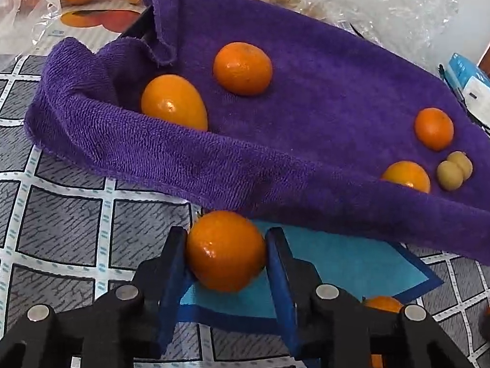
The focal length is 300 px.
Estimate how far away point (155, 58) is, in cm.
18.0
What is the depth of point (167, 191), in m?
0.14
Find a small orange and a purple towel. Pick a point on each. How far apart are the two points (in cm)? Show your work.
Small orange: at (226, 248), depth ≈ 10.3 cm
Purple towel: at (258, 169), depth ≈ 12.6 cm
Difference across the image ≈ 3.0 cm
Depth difference = 12.6 − 10.3 = 2.3 cm
Total distance = √(difference across the image² + depth difference²) = √(3.0² + 2.3²) = 3.8 cm
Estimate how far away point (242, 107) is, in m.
0.19
